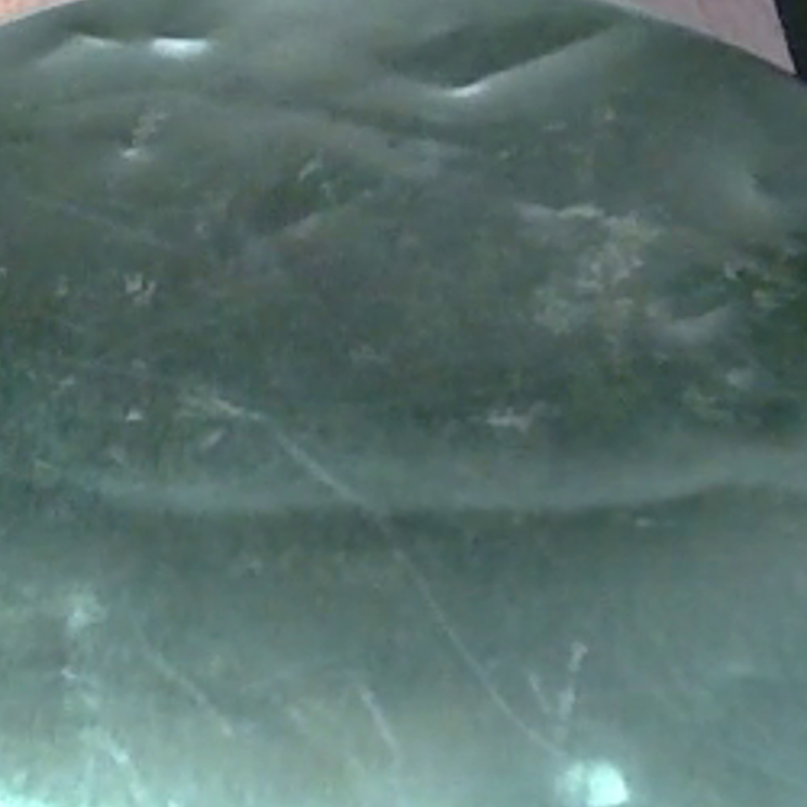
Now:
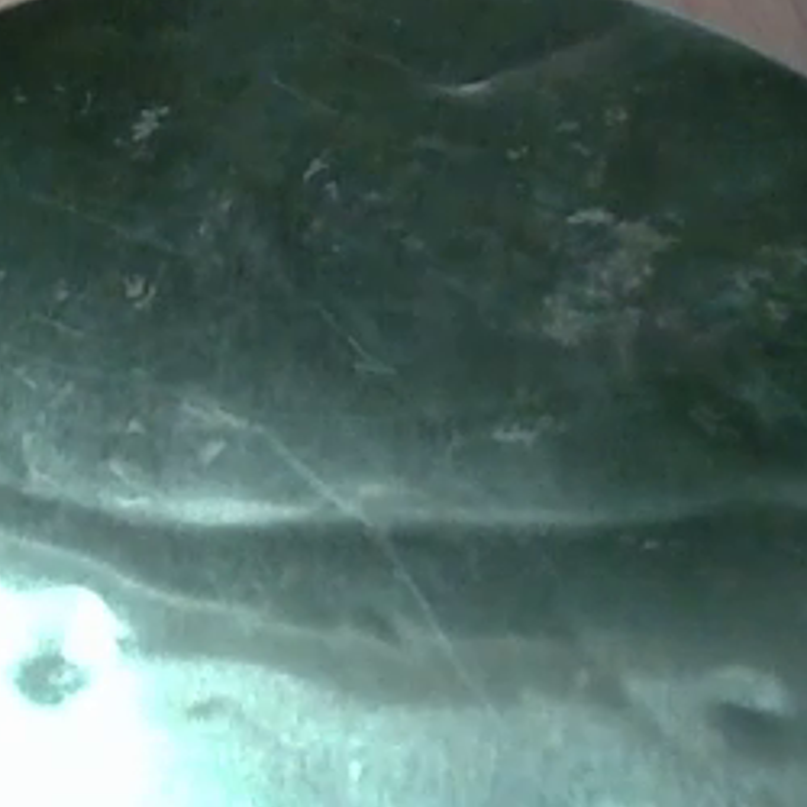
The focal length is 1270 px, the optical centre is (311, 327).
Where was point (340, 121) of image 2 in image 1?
moved
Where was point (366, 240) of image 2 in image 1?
moved
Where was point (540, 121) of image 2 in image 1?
moved
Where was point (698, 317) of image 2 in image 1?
moved
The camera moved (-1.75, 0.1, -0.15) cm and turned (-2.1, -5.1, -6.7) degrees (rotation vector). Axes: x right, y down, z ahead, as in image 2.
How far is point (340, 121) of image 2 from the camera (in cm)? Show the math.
Match in image 1: it moved, so can't triangulate
Depth: about 7.5 cm
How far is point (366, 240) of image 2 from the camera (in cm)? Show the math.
Match in image 1: it moved, so can't triangulate
Depth: about 6.8 cm
